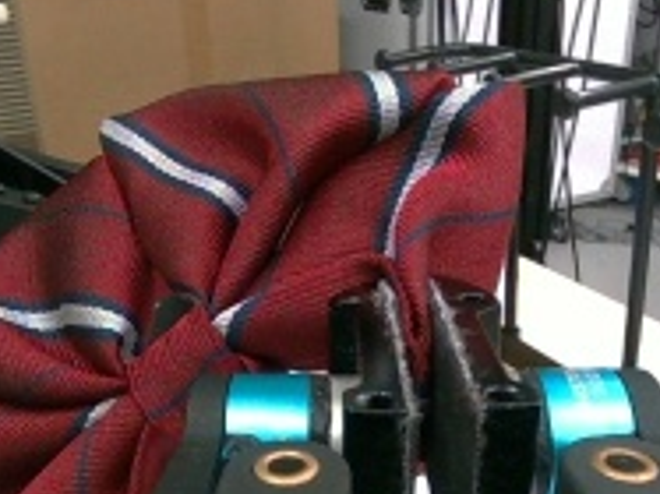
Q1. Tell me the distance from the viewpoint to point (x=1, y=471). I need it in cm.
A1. 11.0 centimetres

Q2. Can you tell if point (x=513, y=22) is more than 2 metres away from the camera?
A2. No

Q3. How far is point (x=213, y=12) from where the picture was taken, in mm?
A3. 1822 millimetres

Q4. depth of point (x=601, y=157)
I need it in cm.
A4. 242.1 centimetres

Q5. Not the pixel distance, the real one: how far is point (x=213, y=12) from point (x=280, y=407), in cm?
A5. 184.3 centimetres

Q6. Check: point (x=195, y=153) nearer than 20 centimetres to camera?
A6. Yes

